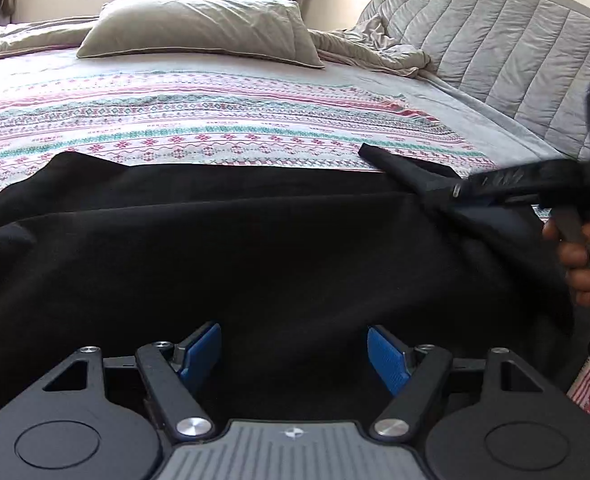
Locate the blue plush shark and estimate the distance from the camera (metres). Not in view.
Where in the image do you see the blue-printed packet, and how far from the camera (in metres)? Not visible.
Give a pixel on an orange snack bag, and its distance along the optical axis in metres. Orange snack bag not visible.
